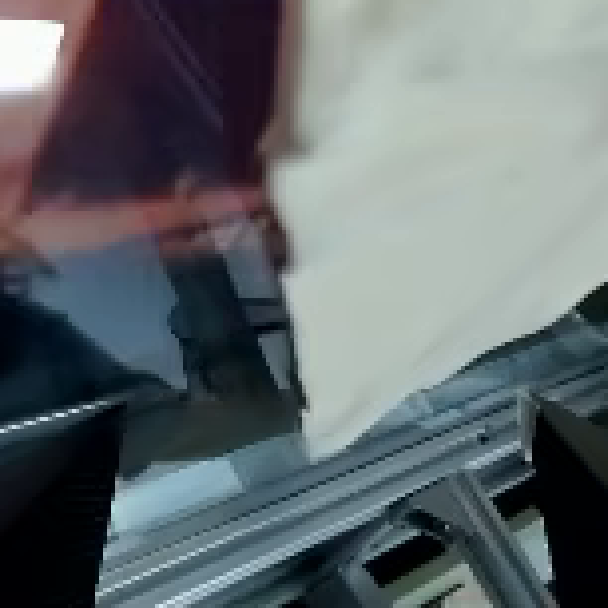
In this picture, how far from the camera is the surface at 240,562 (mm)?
424
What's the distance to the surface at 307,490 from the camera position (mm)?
434
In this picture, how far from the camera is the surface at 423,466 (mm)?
468
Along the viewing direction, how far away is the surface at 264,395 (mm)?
378
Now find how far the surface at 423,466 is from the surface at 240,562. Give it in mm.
103
